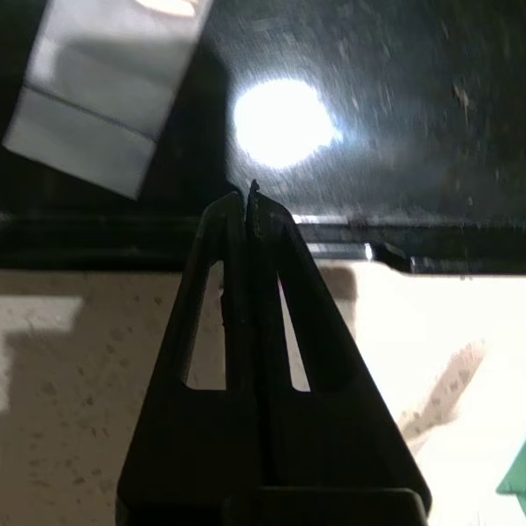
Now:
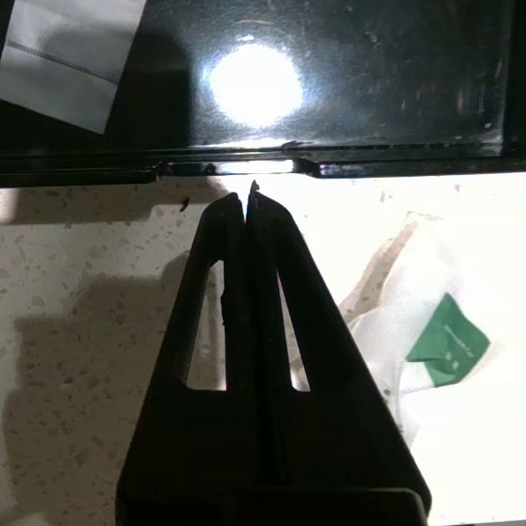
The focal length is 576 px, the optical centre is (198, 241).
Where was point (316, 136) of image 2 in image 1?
[389, 212]
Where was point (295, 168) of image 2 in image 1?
[371, 256]
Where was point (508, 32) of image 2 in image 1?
out of view
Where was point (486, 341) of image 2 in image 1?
out of view
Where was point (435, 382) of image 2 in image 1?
out of view
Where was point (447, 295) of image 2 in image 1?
out of view
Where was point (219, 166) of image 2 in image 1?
hidden
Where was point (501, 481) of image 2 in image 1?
out of view
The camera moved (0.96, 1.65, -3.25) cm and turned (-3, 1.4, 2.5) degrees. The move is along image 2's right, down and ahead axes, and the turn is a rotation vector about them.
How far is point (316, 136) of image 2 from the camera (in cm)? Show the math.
Match in image 1: (389, 212)
Lens distortion: small
Corrected for the turn = (389, 212) rotated by (3, -1.4, -2.5) degrees = (372, 174)
Parallax in x = 372 − 316 = 56 px
Pixels from centre = 372 − 198 = 174 px
Depth = (focal length × move right − pixels from centre × move ahead) ÷ parallax = (576 × 0.96 − 174 × (-3.25)) ÷ 56 = (552.96 − (-565.5)) ÷ 56 = 1118.46 ÷ 56 = 20.0 cm
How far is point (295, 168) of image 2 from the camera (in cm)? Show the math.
Match in image 1: (371, 256)
Lens distortion: small
Corrected for the turn = (371, 256) rotated by (3, -1.4, -2.5) degrees = (356, 219)
Parallax in x = 356 − 295 = 61 px
Pixels from centre = 356 − 198 = 158 px
Depth = (focal length × move right − pixels from centre × move ahead) ÷ parallax = (576 × 0.96 − 158 × (-3.25)) ÷ 61 = (552.96 − (-513.5)) ÷ 61 = 1066.46 ÷ 61 = 17.5 cm
